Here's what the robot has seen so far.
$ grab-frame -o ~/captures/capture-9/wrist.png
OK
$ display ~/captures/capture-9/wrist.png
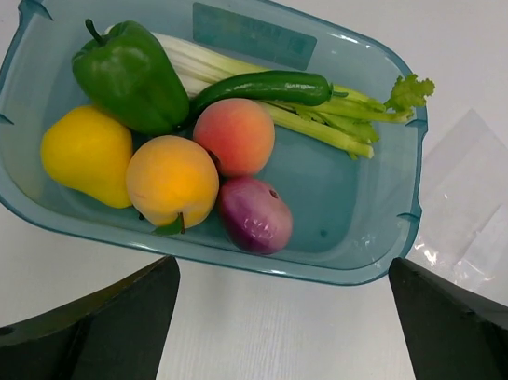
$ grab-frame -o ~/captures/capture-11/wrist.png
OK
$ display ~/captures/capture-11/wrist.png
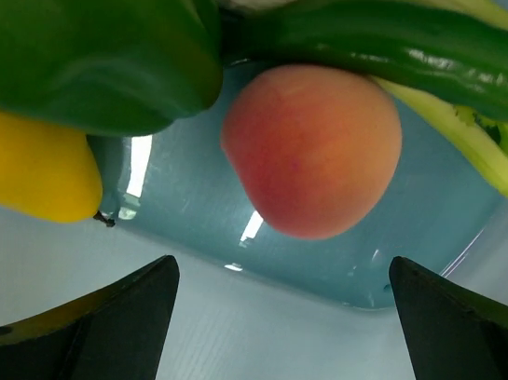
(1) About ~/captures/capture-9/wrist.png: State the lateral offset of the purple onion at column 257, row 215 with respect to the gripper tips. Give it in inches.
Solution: 1.1 left
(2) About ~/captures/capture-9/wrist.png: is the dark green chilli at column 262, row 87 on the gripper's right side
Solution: no
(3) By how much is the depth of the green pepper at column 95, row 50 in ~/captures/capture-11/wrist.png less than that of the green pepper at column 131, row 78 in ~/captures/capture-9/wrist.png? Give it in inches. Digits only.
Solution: 7.3
